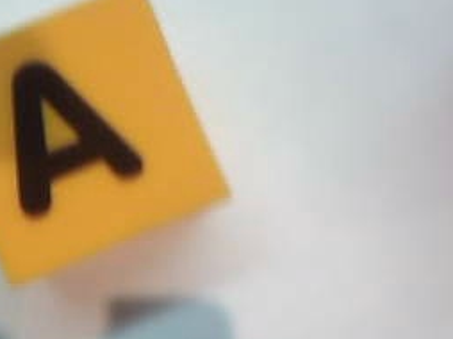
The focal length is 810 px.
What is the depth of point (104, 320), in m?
0.215
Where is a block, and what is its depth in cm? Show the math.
Location: (63, 120)
Edges: (24, 27), (116, 242)
Span in pixels = √((116 - 24)² + (242 - 27)²) = 234 px
Actual span ≈ 4.6 cm
Depth = focal length · actual span / span in pixels = 810 · 4.6 / 234 = 15.9 cm
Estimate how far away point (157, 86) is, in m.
0.161
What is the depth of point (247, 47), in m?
0.210
